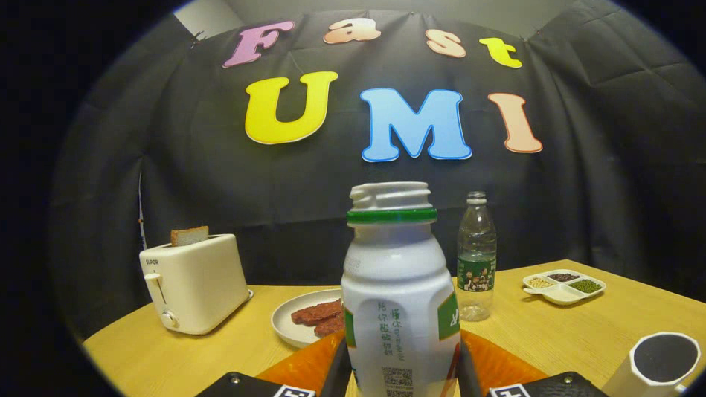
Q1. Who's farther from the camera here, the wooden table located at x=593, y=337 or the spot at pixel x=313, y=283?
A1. spot at pixel x=313, y=283

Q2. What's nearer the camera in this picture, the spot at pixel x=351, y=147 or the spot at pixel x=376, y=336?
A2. spot at pixel x=376, y=336

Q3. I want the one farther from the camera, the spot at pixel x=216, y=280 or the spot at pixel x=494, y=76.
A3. spot at pixel x=494, y=76

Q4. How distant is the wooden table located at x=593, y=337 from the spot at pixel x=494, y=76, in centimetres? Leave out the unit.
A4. 99.1

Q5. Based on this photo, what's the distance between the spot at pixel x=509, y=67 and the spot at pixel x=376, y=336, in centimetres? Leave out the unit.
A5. 115.8

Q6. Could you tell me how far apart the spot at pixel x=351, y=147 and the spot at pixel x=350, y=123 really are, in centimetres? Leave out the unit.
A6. 8.9

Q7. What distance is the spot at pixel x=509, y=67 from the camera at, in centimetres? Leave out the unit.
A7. 73.6

